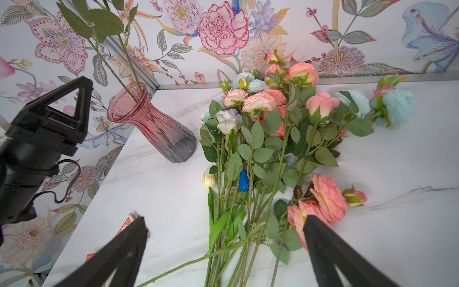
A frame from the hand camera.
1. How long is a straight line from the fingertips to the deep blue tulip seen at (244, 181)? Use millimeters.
roughly 251 mm
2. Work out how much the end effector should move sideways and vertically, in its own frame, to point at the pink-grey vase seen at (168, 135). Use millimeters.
left by 141 mm / down by 83 mm
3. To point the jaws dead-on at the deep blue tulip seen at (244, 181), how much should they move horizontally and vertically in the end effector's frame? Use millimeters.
right by 41 mm / down by 142 mm
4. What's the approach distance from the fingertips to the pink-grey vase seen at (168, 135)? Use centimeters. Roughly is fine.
roughly 29 cm
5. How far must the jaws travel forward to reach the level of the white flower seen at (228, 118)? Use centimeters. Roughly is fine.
roughly 28 cm
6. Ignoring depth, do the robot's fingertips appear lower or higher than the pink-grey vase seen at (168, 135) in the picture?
lower
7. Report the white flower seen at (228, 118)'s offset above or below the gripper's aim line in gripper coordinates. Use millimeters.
down by 38 mm
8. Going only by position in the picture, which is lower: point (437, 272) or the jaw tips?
point (437, 272)
